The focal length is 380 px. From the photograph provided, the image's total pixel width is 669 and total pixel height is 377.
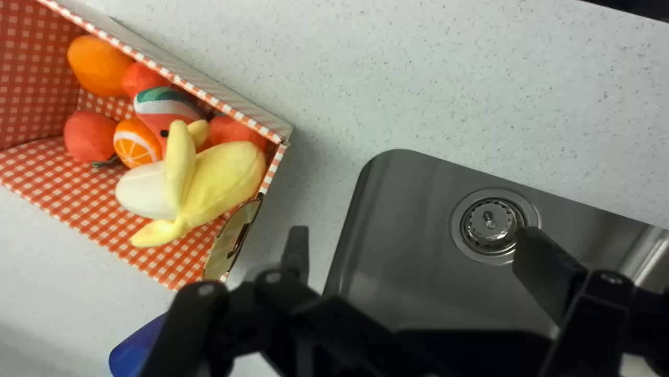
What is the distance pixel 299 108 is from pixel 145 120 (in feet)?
0.44

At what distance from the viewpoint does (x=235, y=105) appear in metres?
0.30

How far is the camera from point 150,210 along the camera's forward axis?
0.31 meters

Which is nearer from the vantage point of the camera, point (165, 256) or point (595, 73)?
point (595, 73)

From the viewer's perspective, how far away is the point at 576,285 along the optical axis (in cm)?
11.9

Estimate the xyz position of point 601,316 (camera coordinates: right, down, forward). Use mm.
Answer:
(63, 30, 91)

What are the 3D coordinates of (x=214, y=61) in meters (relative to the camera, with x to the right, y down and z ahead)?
(-0.119, -0.125, 0.373)

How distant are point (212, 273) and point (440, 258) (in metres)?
0.37

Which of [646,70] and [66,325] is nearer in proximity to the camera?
[646,70]

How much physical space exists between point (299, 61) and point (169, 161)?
15.2cm

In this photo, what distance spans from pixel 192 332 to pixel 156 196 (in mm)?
239

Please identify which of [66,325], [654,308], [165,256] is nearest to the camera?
[654,308]

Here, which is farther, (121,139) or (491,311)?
(491,311)

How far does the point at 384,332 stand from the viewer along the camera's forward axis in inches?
3.42

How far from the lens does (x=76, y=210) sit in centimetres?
36.5

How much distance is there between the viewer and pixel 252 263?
0.45 metres

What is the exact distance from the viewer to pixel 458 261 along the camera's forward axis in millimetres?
565

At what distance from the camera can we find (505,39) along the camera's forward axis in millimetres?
315

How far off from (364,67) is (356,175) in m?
0.10

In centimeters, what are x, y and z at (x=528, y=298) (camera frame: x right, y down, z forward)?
(27.8, 15.6, 55.5)

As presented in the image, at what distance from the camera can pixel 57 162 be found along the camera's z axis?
392 mm

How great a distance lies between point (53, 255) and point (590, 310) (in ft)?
2.00

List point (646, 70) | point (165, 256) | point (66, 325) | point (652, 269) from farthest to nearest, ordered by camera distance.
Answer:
point (66, 325) → point (652, 269) → point (165, 256) → point (646, 70)
